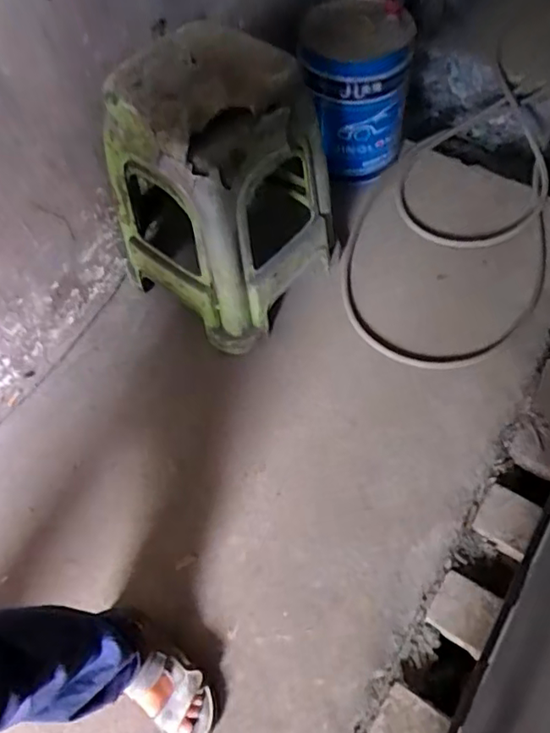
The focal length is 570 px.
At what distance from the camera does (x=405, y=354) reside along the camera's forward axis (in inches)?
47.65

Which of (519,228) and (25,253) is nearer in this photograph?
(25,253)

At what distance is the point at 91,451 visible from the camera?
1156 mm

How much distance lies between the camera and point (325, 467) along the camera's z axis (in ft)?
3.615

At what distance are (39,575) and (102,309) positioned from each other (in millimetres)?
574

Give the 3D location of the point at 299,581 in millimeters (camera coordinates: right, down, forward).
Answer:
(43, 381, 1010)

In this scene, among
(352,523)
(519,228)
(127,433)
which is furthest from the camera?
(519,228)

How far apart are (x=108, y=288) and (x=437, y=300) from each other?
764 millimetres

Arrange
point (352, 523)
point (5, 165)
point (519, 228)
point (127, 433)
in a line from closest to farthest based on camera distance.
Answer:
point (5, 165) → point (352, 523) → point (127, 433) → point (519, 228)

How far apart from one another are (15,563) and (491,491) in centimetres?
90.9

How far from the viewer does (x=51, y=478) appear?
114.7 cm

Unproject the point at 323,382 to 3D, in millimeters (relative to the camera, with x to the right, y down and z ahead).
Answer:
(99, 32, 1152)

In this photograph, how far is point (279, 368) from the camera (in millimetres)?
1169

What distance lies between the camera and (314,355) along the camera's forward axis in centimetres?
117.5

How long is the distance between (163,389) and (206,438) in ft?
0.493

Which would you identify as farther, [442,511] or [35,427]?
[35,427]

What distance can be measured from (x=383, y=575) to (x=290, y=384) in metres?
0.397

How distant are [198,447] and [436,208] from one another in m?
0.799

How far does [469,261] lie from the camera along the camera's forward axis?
52.77 inches

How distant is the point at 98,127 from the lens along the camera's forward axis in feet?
3.096

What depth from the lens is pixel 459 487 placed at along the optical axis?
42.89 inches

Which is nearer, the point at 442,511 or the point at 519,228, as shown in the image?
the point at 442,511

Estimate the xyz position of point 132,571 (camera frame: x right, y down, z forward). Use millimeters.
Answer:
(-257, 370, 1026)
